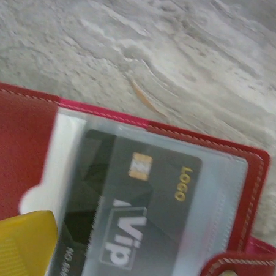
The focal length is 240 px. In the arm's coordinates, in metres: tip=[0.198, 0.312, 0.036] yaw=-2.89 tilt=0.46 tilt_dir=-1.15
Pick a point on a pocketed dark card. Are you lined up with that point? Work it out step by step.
Pocketed dark card: at (139, 202)
Spot straight below the gripper: (175, 209)
Gap right in the image ≈ -0.017 m
Gap up in the image ≈ 0.003 m
Image right, in the arm's axes = (cos(yaw), sin(yaw)) = (cos(-2.89), sin(-2.89)) = (-0.969, -0.249)
Image up, in the arm's axes = (-sin(yaw), cos(yaw)) = (0.249, -0.969)
Move = gap right * image right + gap up * image up = -0.017 * (-0.969, -0.249) + 0.003 * (0.249, -0.969) = (0.017, 0.001) m
Target = tip + move = (0.198, 0.312) + (0.017, 0.001) = (0.215, 0.313) m
Length of the move = sqrt(0.017^2 + 0.001^2) = 0.017 m
Lined up (within 0.02 m)? 0.017 < 0.02, so yes
